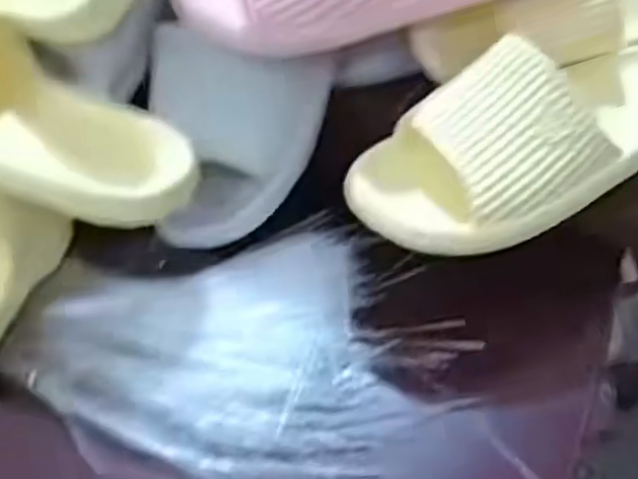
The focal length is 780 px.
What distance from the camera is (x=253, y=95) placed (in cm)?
51.5

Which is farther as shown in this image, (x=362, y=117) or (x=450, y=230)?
(x=362, y=117)

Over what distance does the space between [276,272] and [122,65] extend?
174 mm

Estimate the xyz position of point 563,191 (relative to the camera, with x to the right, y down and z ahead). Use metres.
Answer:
(0.144, -0.028, 0.451)

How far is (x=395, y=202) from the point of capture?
1.538ft

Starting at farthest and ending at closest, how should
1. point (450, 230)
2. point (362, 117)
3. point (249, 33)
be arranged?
point (362, 117) → point (249, 33) → point (450, 230)

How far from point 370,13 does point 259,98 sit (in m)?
0.09

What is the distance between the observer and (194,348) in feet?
1.67

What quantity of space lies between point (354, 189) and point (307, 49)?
9.7 cm

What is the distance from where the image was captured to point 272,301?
1.725 feet

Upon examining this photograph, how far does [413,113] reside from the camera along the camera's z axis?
0.48 meters

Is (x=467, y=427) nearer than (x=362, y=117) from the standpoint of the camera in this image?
Yes

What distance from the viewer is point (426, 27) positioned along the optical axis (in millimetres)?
511

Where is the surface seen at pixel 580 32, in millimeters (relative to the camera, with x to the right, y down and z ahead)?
(176, -139, 514)

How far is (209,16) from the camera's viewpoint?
0.50 m

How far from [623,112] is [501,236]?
147mm

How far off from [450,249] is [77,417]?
240 mm

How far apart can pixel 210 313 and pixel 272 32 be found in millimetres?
186

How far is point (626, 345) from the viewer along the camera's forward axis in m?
1.32

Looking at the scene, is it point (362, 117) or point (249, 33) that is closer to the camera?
point (249, 33)

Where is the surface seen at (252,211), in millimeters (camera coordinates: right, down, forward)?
(-43, -18, 510)

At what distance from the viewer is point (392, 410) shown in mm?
480

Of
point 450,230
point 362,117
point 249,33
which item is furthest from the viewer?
point 362,117
